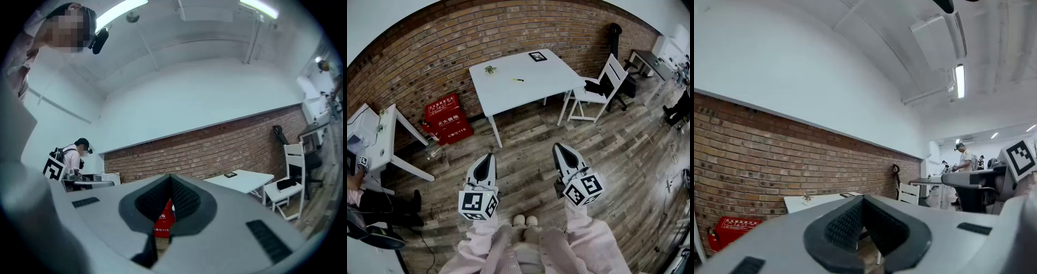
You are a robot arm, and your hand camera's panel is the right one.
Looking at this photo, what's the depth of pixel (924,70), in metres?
2.162 metres
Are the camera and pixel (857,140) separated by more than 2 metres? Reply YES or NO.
NO
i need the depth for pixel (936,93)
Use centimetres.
214.8 centimetres
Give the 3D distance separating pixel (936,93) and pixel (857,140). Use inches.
86.4 inches
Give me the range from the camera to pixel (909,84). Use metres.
2.510 metres
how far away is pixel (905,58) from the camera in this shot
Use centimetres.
193.6 centimetres
